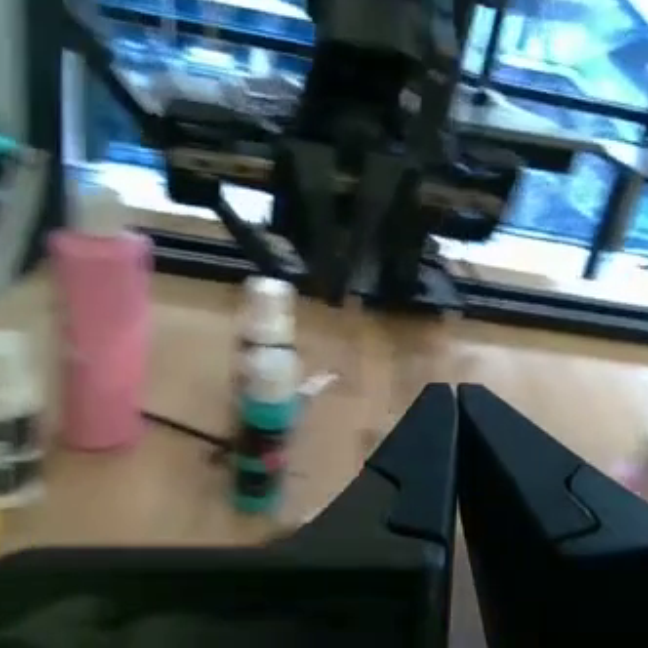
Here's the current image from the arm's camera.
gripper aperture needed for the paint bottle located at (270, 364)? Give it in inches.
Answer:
1.1 in
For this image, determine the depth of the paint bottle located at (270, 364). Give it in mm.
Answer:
353 mm
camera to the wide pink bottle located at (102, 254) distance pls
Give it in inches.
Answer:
13.8 in
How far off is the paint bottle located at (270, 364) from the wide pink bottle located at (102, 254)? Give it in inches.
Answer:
4.4 in
